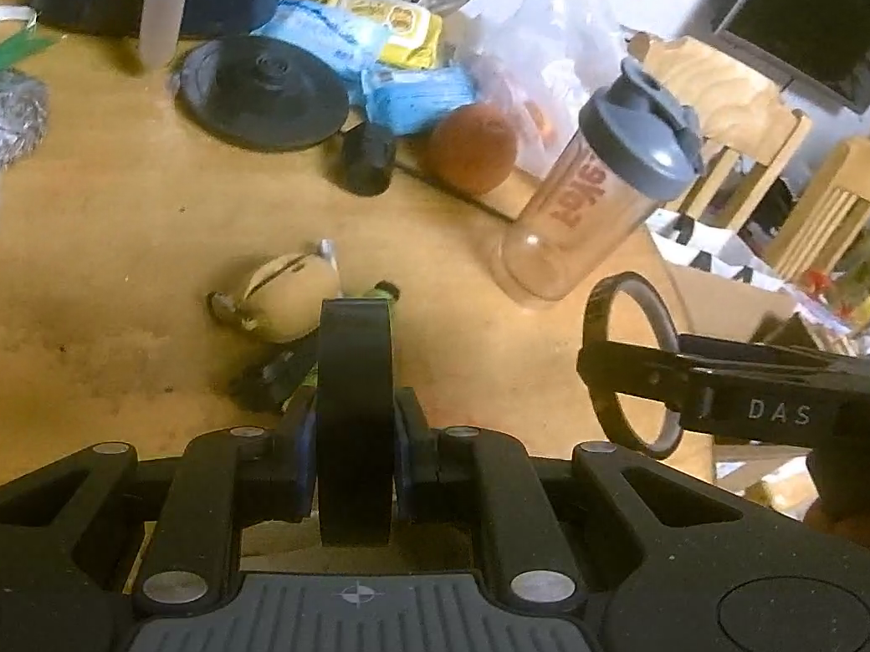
What does the tape roll seen at column 355, row 427 measure across (centimetres)?
Approximately 1.5 centimeters

What is the true length of the tape roll seen at column 355, row 427, not its size in pixels (centimetres)?
Approximately 5.3 centimeters

